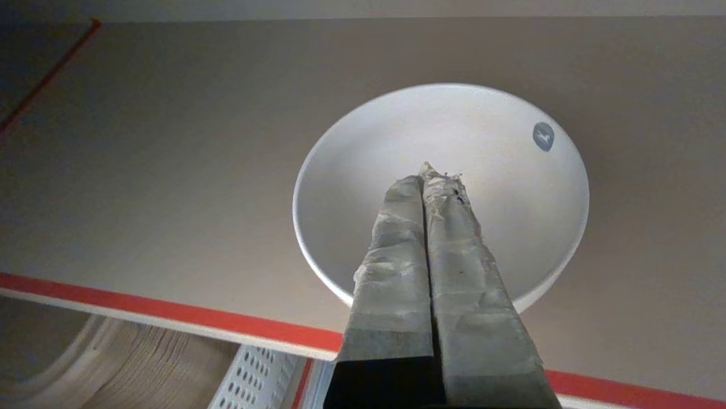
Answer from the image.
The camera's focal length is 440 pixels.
In this image, which is closer: the spot at pixel [53, 371] or the dish located at [493, 168]? Tell me briefly. The dish located at [493, 168], I think.
If you measured straight from the dish located at [493, 168] to the spot at pixel [376, 82] with a ruler, what would you get in metres? Roughly is fine. Tell me briefly. Somewhere around 0.13 m.
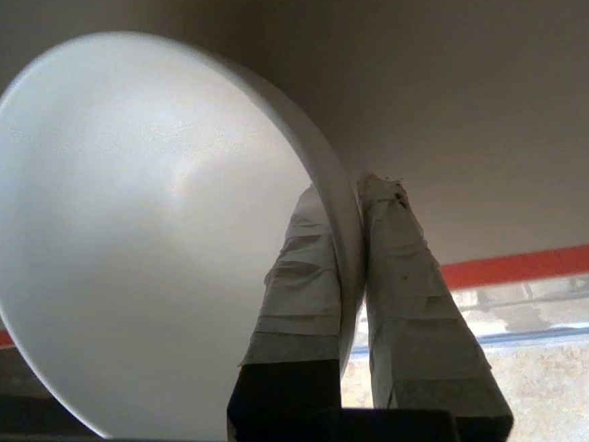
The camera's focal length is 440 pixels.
If you measured straight from the dish located at [148, 239] to the spot at pixel [18, 151] with a ruler, what would you get in metres? Roughly is fine. Tell me briefly. Somewhere around 0.05 m.
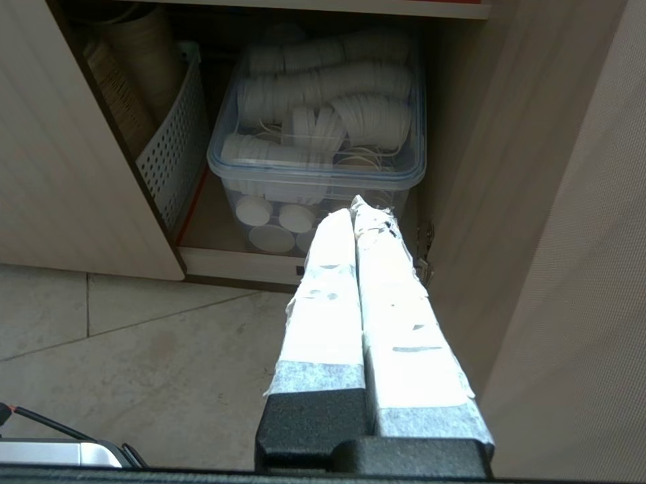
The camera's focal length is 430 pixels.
If you measured straight from the open door located at [612, 255] to the perforated white basket located at [171, 144] with a ruler, what would you get in metres? Roughly is fine. Tell me briefly. Somewhere around 0.65 m.
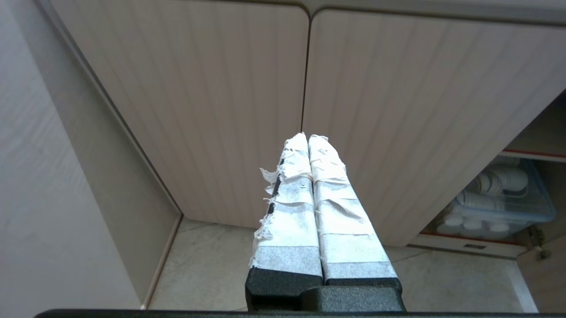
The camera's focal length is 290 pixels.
If you measured straight from the spot at pixel [22, 23] to the spot at pixel [135, 140] with a ruler, what would you get in metres? Roughly is fine. Tell me briefly. Somewhere around 0.35 m.
